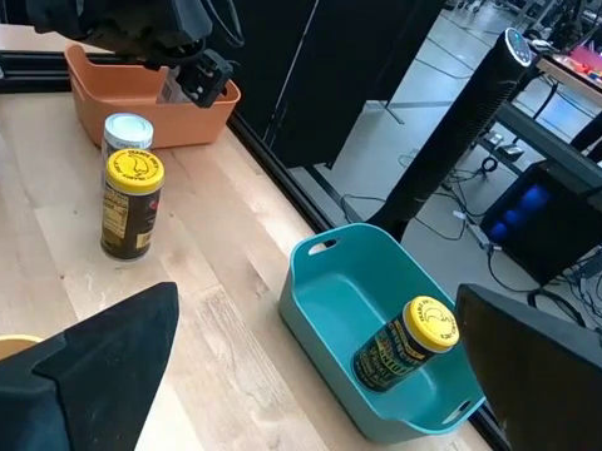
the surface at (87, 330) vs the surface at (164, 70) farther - the surface at (164, 70)
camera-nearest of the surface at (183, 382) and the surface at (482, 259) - the surface at (183, 382)
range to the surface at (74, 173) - 45.4 cm
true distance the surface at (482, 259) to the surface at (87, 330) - 235.1 cm
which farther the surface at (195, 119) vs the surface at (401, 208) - the surface at (401, 208)
